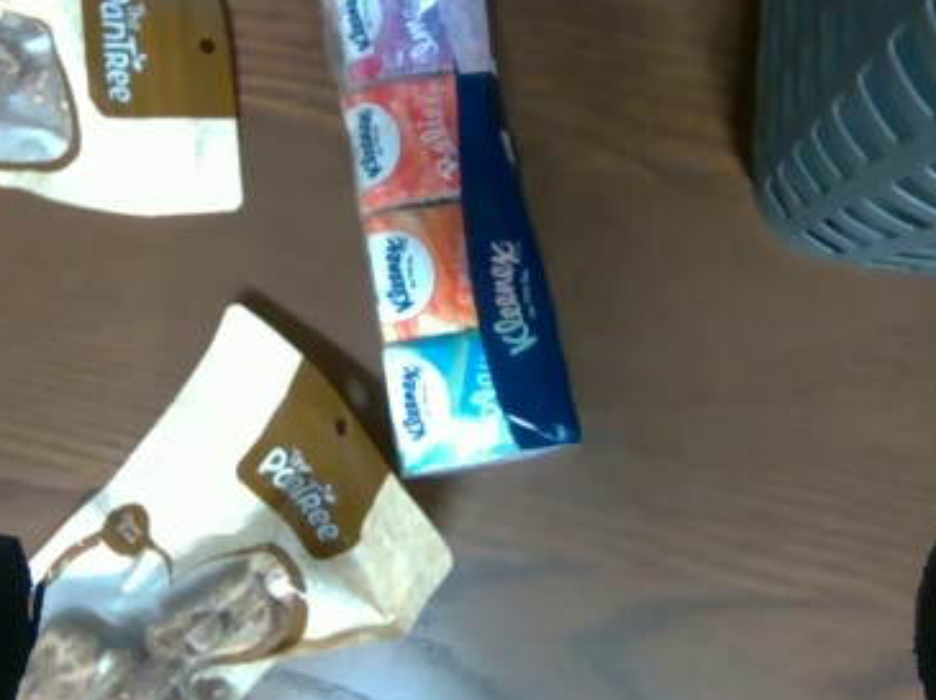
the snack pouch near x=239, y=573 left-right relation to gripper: left
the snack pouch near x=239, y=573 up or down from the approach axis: down
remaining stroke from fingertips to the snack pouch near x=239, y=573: 7.4 inches
